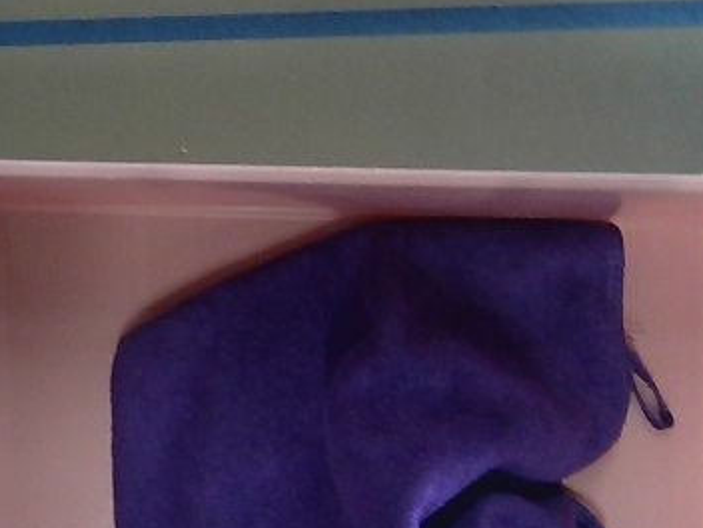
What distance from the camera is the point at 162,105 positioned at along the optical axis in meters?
0.35

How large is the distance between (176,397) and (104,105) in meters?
0.12

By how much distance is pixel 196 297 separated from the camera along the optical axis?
0.34 meters

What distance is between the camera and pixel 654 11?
364 mm

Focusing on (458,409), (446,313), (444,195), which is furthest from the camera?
(446,313)

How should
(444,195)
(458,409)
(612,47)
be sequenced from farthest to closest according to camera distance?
(612,47) > (458,409) > (444,195)

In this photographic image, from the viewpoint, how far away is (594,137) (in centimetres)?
36.5

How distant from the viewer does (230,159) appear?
354 mm

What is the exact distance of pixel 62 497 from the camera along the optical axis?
349 millimetres

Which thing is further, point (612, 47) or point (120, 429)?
point (612, 47)

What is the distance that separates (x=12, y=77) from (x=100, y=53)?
0.04m

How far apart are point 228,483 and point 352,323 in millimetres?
74

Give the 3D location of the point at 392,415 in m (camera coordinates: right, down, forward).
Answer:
(0.013, 0.048, 0.308)

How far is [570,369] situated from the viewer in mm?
349

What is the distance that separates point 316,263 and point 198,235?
0.152 ft

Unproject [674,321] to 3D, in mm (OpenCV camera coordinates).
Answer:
(120, 20, 366)

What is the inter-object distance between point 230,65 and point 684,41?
6.86 inches

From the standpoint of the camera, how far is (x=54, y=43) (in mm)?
346

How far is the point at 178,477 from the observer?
1.116 feet

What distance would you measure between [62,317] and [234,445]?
0.08 metres

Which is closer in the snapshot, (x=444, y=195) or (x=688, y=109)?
(x=444, y=195)

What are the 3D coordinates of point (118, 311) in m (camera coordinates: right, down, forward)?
(-0.088, 0.018, 0.347)

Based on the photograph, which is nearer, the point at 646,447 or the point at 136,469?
the point at 136,469
